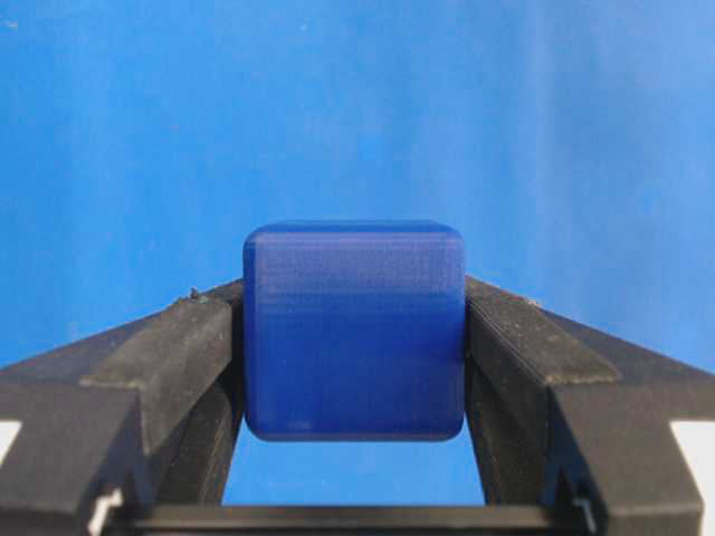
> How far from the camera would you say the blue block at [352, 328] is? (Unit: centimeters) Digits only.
13.5
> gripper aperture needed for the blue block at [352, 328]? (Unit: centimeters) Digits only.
4.2
